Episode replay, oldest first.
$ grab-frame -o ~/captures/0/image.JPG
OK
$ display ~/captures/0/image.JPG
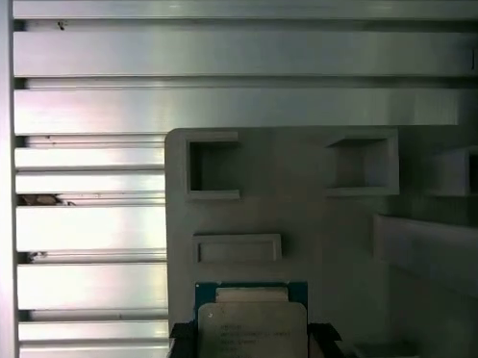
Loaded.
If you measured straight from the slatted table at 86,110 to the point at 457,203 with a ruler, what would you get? About 26.2 cm
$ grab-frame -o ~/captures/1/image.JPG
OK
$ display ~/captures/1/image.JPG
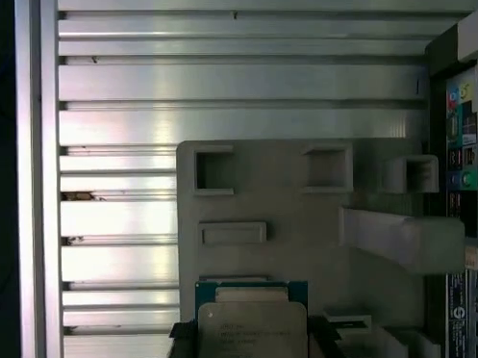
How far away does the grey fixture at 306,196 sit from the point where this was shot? About 33.3 cm
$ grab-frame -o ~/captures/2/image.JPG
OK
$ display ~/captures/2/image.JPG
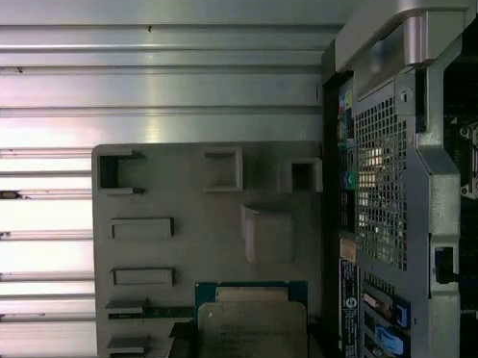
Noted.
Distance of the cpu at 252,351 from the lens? About 14.2 cm
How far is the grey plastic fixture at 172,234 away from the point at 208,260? About 4.2 cm
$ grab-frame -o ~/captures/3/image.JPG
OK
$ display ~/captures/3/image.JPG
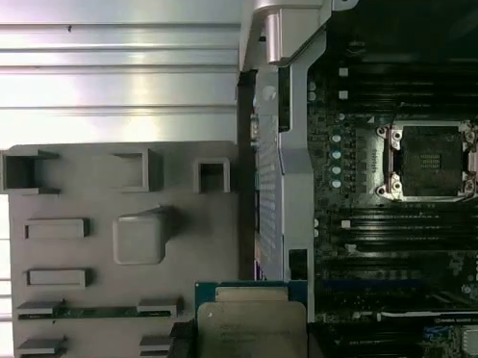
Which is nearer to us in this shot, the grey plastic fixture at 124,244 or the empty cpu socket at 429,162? The grey plastic fixture
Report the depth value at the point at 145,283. About 35.7 cm
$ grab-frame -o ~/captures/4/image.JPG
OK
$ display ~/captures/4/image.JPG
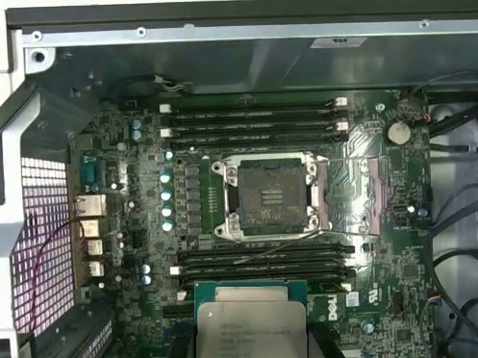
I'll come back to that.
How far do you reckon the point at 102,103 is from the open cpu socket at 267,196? About 16.6 cm
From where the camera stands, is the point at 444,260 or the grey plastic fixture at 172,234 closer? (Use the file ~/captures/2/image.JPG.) The point at 444,260
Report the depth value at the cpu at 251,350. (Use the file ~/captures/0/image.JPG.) About 14.0 cm
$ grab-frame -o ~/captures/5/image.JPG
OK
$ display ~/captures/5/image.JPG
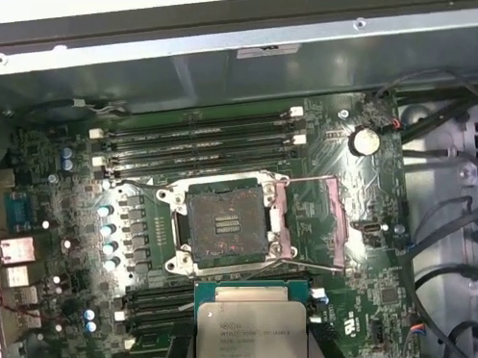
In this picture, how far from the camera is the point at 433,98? About 32.1 cm
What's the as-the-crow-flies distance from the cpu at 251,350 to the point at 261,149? About 17.7 cm
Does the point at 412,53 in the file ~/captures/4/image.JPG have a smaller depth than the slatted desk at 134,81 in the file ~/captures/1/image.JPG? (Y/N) Y
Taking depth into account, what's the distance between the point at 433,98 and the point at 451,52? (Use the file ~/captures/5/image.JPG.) About 11.1 cm
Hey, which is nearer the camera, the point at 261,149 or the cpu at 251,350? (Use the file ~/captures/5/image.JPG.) The cpu at 251,350
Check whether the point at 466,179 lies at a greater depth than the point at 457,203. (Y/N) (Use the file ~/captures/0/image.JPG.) N
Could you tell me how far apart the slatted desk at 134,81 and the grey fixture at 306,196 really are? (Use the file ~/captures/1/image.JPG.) About 18.2 cm
